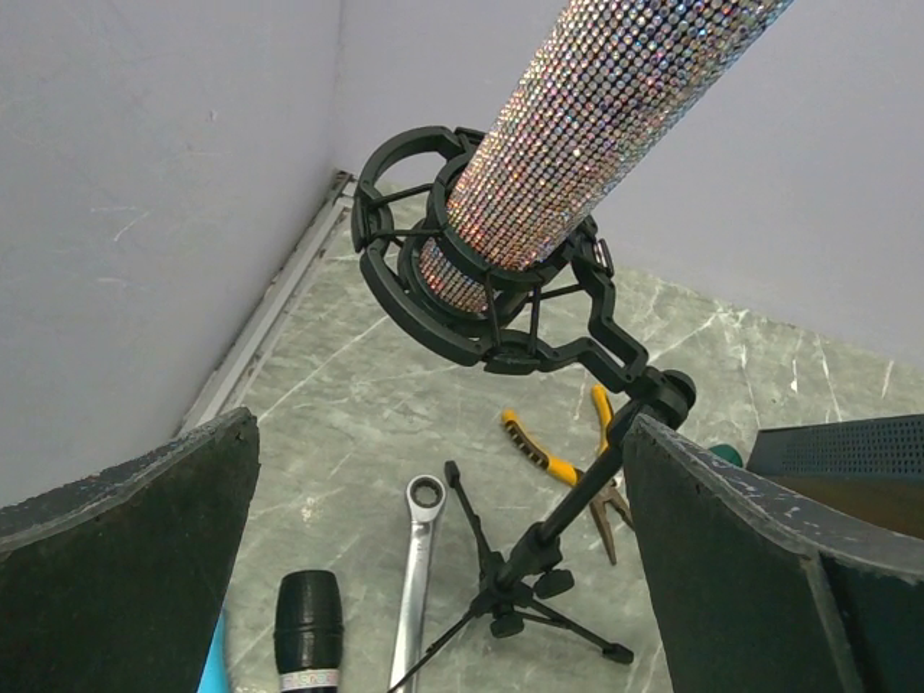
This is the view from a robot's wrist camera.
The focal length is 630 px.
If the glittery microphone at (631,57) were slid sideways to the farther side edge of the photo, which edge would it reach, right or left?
left
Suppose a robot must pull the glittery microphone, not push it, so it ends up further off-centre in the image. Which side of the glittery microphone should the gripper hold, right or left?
right
